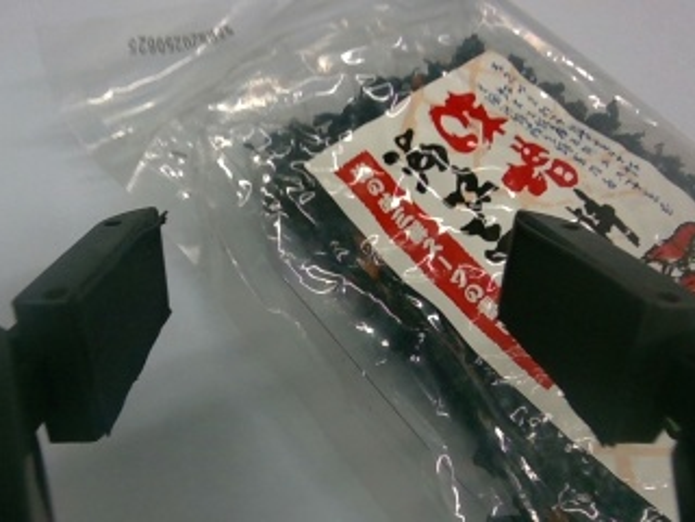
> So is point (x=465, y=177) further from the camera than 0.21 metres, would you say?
Nope.
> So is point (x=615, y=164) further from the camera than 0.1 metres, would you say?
Yep.
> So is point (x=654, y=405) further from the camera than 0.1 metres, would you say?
Nope.
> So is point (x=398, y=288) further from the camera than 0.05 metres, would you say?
Yep.
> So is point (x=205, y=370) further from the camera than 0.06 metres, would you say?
Yep.
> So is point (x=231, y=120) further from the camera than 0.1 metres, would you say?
Yep.
